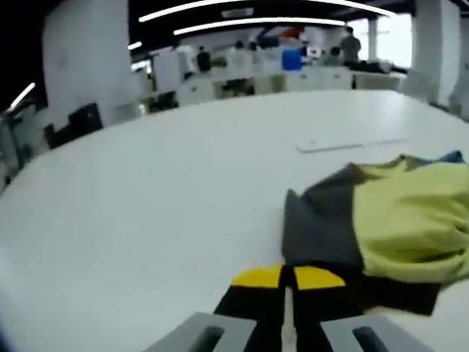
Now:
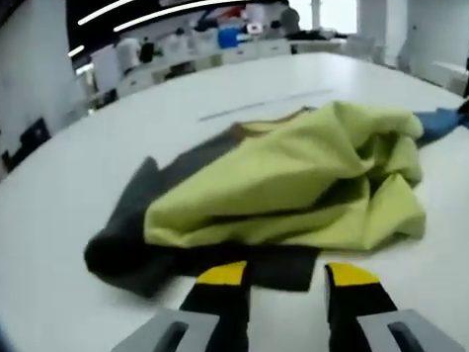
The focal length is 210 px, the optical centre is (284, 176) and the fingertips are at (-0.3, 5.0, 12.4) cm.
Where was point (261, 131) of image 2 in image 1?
[377, 175]
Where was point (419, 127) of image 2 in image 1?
out of view
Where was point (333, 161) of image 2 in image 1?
[457, 214]
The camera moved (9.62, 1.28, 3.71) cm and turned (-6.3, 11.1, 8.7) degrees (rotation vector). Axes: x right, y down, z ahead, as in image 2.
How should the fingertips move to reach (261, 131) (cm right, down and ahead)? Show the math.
Same point in image 1: (377, 175)
Lens distortion: too large to triangulate
Depth ≈ 27.1 cm
Right of the camera ≈ -3.1 cm
Down from the camera ≈ -5.9 cm
Offset = (right, down, depth) − fingertips = (-3.1, -5.9, 27.1) − (-0.3, 5.0, 12.4) = (-2.8, -10.9, 14.7) cm
Between the fingers? no
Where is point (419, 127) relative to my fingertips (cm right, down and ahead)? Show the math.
Same point in image 1: out of view, so can't triangulate
Depth ≈ 21.7 cm
Right of the camera ≈ 16.6 cm
Down from the camera ≈ -6.1 cm
Offset = (right, down, depth) − fingertips = (16.6, -6.1, 21.7) − (-0.3, 5.0, 12.4) = (16.9, -11.1, 9.3) cm
Between the fingers? no
